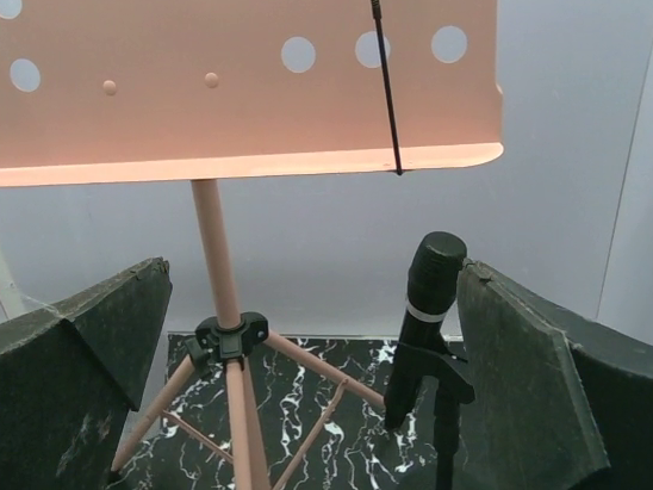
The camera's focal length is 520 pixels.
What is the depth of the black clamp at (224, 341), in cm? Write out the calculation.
Actual size ~ 7.0 cm
Endpoints: (189, 351), (268, 331)
Size in the image = sqrt((268 - 189)**2 + (351 - 331)**2) = 81 px
Distance = focal length * actual size / size in the image = 520 * 7.0 / 81 = 44.9 cm
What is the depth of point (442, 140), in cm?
30.5
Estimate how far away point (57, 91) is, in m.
0.31
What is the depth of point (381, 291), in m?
0.81
